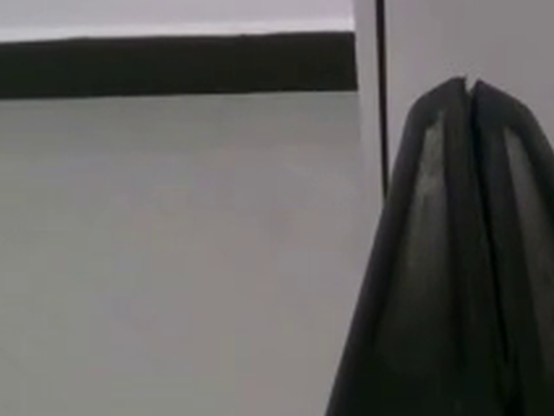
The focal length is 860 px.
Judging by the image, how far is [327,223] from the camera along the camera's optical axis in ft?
2.527

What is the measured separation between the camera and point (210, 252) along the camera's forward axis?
0.772 m

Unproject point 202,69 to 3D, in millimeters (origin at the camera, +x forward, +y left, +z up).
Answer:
(816, 69, 131)

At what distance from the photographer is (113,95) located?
2.796 ft

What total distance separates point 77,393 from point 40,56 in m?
0.307

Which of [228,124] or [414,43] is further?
[228,124]

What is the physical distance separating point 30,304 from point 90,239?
0.073 m

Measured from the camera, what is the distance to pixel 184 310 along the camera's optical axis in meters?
0.749

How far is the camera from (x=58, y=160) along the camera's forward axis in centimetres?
83.3

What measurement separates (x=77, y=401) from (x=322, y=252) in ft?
0.759

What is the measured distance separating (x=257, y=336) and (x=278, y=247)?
82mm

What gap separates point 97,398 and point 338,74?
354 millimetres

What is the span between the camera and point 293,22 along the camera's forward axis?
0.772m

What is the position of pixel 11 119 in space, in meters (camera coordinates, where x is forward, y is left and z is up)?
(0.862, 0.253, 0.087)

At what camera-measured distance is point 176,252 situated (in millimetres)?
775

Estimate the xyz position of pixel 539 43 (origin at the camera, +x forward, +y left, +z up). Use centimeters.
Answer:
(39.0, -12.4, 7.8)

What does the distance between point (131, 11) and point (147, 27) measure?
2.1 centimetres

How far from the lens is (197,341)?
73.4 centimetres

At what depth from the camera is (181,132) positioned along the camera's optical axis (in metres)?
0.831
